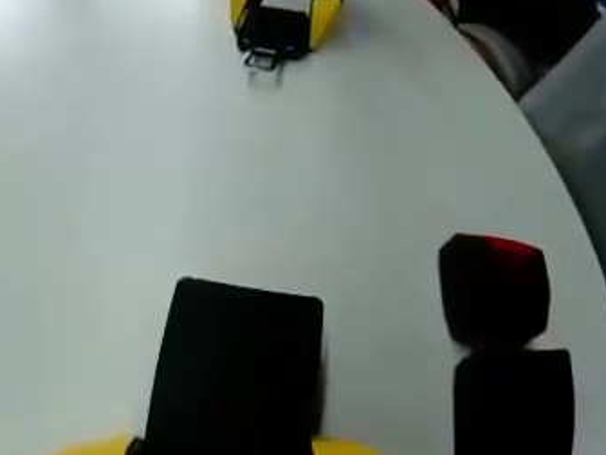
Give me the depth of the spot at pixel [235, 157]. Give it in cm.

~19.7 centimeters

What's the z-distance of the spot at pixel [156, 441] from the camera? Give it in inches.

~3.4 inches

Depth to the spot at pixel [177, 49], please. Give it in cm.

~25.4 centimeters

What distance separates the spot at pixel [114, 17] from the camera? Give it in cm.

~28.1 centimeters

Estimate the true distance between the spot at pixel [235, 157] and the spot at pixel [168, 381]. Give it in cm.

~13.0 centimeters

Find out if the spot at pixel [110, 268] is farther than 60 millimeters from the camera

yes

